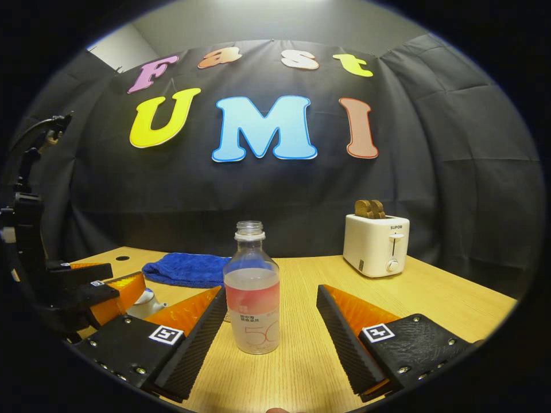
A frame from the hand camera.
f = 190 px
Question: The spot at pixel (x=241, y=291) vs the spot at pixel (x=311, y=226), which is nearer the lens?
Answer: the spot at pixel (x=241, y=291)

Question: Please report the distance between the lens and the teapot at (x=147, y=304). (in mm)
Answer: around 175 millimeters

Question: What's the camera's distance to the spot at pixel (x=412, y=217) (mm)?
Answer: around 568 millimeters

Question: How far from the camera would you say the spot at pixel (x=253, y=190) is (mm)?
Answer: around 589 millimeters

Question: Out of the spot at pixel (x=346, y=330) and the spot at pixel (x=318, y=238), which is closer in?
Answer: the spot at pixel (x=346, y=330)

